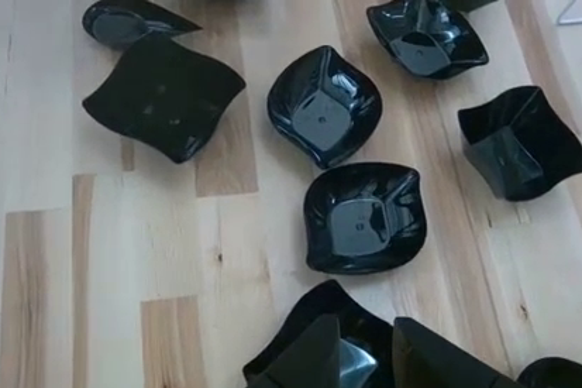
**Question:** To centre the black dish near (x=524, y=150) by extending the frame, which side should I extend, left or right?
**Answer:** Right

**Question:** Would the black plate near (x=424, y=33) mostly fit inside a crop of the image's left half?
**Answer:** No

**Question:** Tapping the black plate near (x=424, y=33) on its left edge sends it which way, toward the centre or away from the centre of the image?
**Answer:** Away from the centre

